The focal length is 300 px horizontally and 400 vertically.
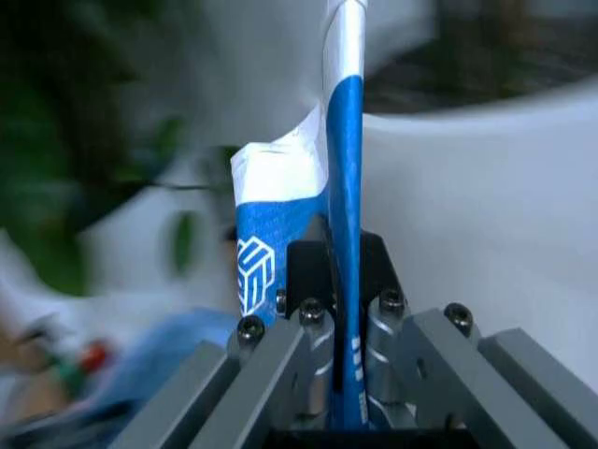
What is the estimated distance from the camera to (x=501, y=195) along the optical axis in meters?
0.220

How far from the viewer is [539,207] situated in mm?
211

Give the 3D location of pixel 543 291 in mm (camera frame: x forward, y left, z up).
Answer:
(238, -199, -39)

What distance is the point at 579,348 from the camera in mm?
250

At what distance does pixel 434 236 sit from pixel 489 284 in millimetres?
54

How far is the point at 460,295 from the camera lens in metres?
0.281

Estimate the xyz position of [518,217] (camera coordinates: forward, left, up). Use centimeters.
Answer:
(22.1, -16.5, 0.5)

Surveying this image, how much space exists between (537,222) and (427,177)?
80mm

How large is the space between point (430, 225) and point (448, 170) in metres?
0.048

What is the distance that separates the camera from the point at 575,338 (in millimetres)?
247

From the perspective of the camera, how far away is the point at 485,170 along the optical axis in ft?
0.720

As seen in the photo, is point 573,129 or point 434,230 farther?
point 434,230

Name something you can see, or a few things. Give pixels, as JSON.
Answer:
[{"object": "small blue-white carton", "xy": [318, 210]}]

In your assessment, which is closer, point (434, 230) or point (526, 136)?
point (526, 136)

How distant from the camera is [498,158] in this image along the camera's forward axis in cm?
21.1

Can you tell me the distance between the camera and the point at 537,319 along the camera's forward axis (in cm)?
25.1

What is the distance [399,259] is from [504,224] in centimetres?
11.3
